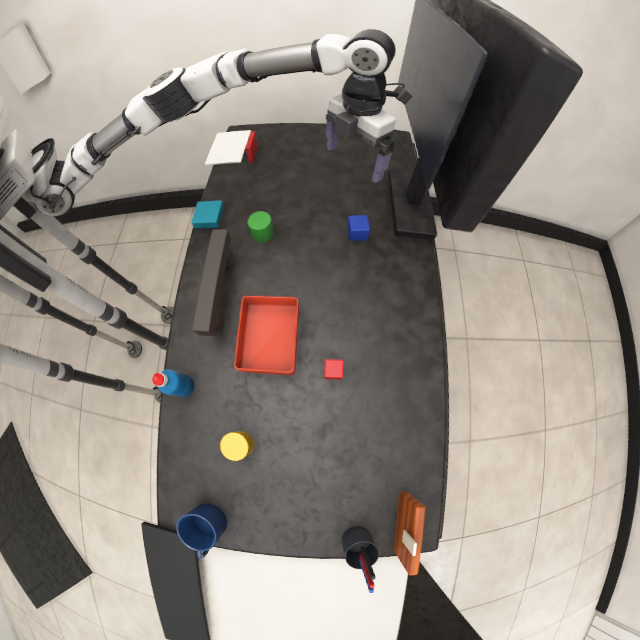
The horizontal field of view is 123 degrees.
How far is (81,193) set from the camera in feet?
4.889

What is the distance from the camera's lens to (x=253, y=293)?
723 millimetres

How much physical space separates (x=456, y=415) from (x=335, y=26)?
1805mm

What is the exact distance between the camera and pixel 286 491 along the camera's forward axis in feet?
1.912

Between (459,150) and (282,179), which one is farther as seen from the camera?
(282,179)

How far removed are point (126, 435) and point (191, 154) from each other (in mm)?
1562

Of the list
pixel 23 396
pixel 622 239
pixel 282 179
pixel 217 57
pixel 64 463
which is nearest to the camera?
pixel 217 57

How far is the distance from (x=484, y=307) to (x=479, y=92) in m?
1.453

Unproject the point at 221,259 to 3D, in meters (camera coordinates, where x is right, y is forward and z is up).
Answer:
(-0.220, 0.631, 0.135)

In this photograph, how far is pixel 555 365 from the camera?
143.5cm

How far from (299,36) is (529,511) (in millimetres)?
2561

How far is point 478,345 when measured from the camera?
1.471m

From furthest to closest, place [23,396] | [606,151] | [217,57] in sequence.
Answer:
[23,396]
[606,151]
[217,57]

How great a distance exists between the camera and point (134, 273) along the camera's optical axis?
5.164 ft

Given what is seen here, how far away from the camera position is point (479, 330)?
149.7cm

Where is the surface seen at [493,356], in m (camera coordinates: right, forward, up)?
(0.964, 1.453, -0.203)

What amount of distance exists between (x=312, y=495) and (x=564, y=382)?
1.759 meters

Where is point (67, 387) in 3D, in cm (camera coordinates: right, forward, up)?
(-156.5, 134.4, -41.8)

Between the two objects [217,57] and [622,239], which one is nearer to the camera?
[217,57]

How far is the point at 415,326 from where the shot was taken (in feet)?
2.307

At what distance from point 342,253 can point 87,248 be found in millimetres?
853

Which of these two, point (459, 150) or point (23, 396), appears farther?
point (23, 396)

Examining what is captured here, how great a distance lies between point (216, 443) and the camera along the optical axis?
61.1cm
